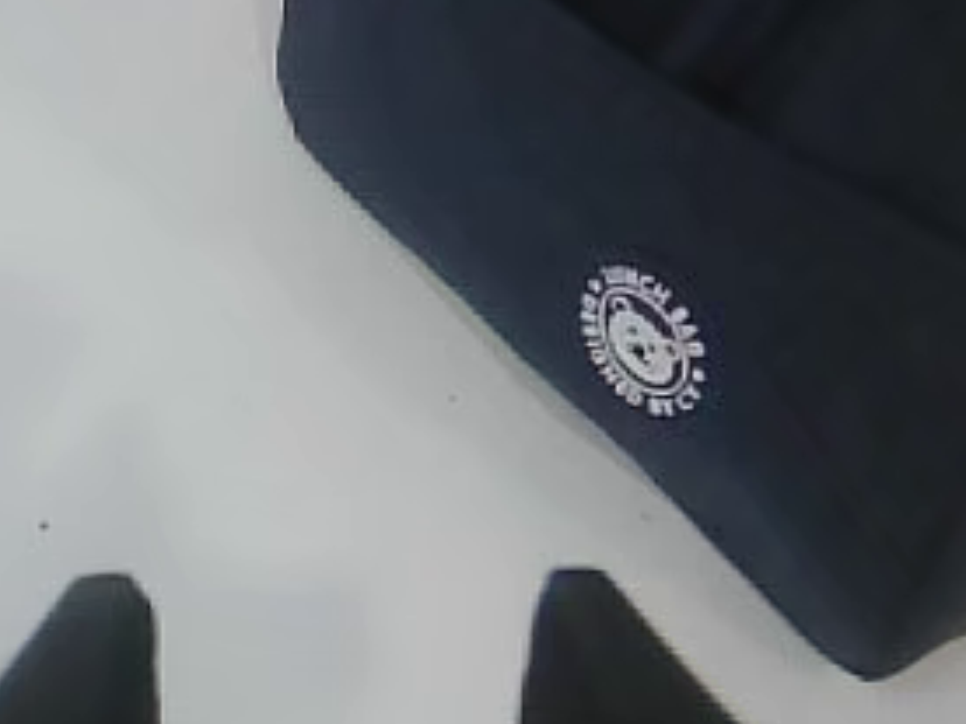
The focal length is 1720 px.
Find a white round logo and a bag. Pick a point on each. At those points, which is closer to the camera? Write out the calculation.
White round logo: pixel (645, 341), depth ≈ 36.5 cm
Bag: pixel (831, 54), depth ≈ 30.5 cm
Compare the depths: 30.5 < 36.5
Closer: bag
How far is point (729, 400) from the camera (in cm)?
35.2
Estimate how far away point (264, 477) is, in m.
0.399
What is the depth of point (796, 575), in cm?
36.4
